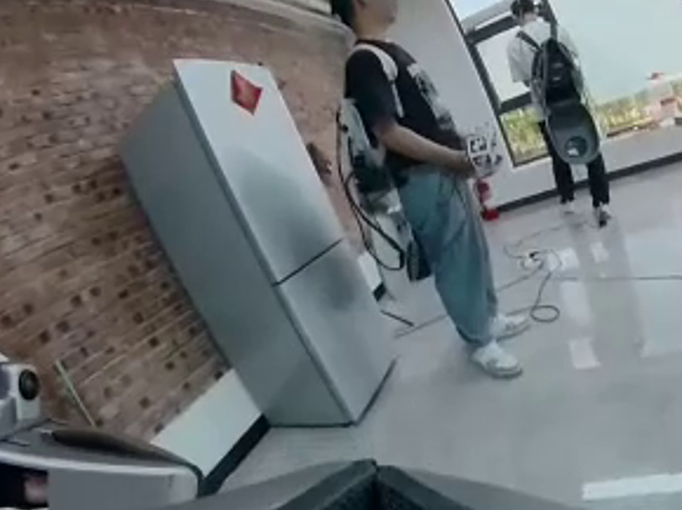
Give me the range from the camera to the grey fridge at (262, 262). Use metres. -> 1.149 m from the camera.
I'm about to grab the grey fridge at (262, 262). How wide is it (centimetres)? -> The grey fridge at (262, 262): about 69.6 cm.
